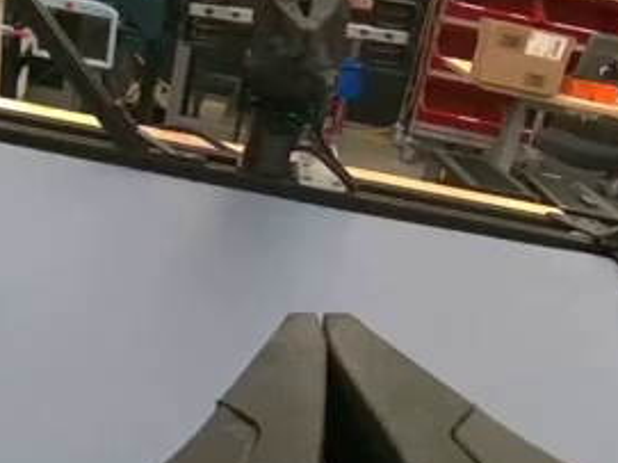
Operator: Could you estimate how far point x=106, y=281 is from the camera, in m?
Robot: Estimated at 0.501 m.
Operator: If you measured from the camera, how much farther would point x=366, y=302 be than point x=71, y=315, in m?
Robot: by 0.116 m
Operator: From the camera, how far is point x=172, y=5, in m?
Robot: It's roughly 2.580 m from the lens.
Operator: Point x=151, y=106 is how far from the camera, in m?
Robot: 2.783 m.
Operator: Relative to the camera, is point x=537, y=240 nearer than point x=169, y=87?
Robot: yes
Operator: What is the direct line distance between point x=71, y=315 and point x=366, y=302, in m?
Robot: Estimated: 0.221 m.
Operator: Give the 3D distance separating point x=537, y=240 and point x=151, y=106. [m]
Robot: Around 2.227 m.
